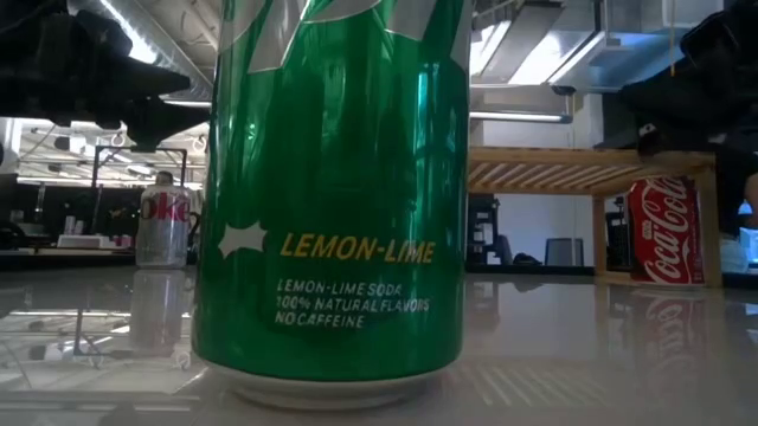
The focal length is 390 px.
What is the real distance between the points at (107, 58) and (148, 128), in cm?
10.3
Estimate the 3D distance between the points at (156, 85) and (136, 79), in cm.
1.7
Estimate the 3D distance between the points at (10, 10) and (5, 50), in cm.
3.9
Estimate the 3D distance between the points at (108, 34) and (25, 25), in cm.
7.1
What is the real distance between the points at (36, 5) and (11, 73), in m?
0.08
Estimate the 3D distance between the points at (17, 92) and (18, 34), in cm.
6.0
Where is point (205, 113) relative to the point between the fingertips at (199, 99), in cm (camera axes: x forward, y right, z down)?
3.4, -0.9, 0.5
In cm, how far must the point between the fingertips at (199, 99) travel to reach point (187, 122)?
4.4
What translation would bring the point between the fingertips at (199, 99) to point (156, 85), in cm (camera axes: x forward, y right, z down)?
-4.9, -1.7, 0.1
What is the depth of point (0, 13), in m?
0.37
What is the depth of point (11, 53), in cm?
38.8
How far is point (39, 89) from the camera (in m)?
0.37
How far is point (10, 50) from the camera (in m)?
0.38
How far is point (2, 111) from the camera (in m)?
0.38
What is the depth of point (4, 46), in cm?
37.5
